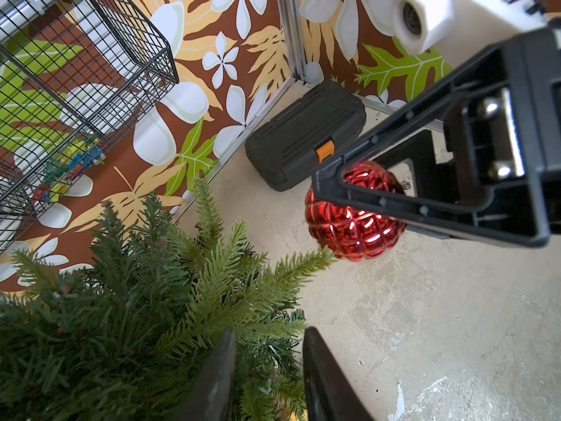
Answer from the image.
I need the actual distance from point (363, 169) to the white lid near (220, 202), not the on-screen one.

I don't see the white lid anywhere in the frame.

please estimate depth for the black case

18.9 in

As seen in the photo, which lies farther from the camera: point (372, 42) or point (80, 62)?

point (372, 42)

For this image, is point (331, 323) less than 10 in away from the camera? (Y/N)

N

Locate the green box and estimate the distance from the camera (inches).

I don't see any green box in this image.

